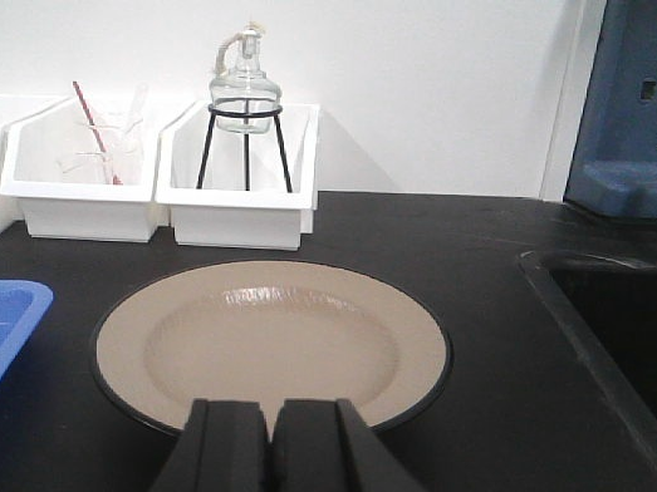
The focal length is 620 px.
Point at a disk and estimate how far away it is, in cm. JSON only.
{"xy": [271, 345], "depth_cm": 42.7}
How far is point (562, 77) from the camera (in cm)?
73.9
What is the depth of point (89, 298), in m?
0.544
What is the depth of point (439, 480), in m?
0.350
